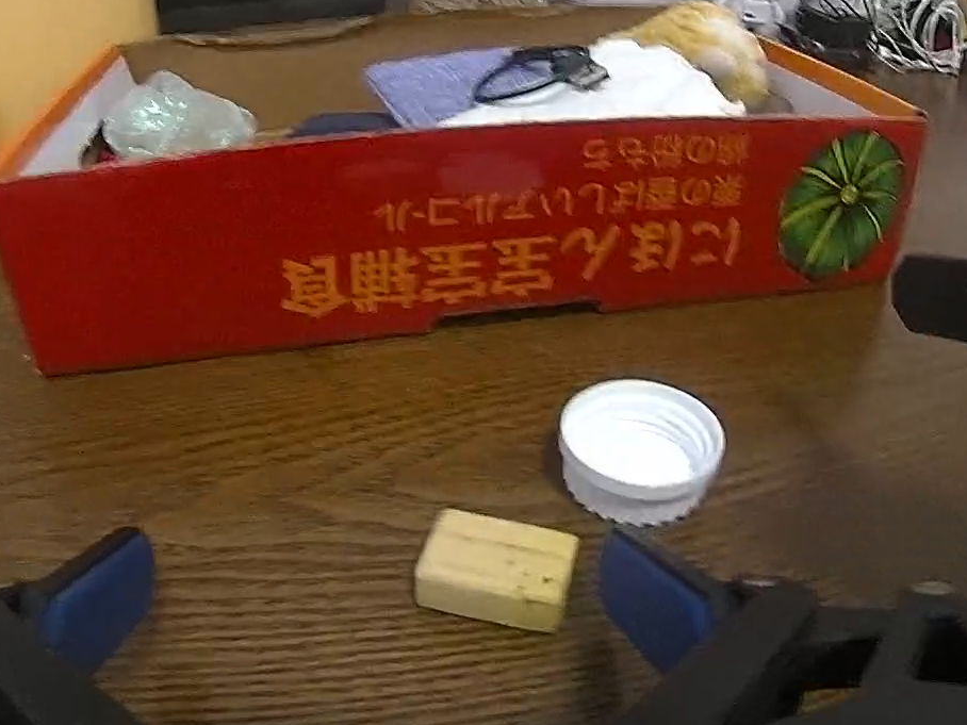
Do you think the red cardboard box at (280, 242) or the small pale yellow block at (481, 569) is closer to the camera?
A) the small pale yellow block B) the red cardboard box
A
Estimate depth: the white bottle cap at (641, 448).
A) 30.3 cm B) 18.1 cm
B
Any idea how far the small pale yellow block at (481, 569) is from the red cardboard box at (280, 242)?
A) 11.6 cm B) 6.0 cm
A
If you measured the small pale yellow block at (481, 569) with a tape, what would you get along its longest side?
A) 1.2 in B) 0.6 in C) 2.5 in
A
